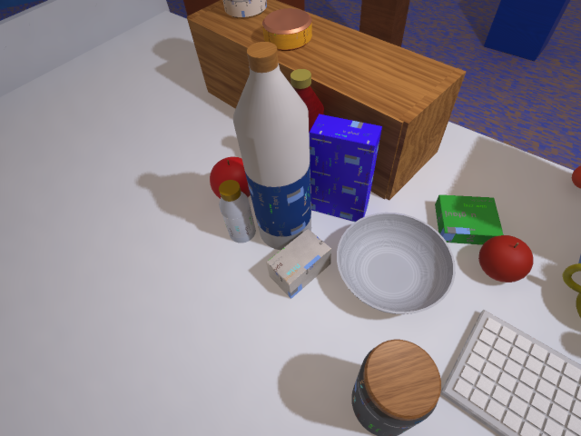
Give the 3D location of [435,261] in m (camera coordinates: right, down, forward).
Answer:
(0.212, 0.063, 0.532)

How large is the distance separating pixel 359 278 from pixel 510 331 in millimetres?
204

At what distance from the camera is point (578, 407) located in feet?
1.364

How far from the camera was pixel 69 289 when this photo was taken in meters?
0.567

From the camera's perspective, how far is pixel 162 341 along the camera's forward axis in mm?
509

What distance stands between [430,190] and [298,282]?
0.985 ft

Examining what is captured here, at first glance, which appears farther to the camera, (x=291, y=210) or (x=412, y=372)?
(x=291, y=210)

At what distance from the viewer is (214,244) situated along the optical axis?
0.599 meters

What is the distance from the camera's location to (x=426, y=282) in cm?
52.6

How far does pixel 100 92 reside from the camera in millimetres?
880

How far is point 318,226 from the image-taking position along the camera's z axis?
60.7cm

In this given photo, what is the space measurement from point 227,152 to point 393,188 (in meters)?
0.332

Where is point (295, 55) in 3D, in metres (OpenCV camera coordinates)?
(0.008, -0.274, 0.613)

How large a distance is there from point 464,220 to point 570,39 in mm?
2369

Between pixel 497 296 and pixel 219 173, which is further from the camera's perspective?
pixel 219 173

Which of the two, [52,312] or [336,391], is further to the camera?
[52,312]

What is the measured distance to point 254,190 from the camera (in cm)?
48.3
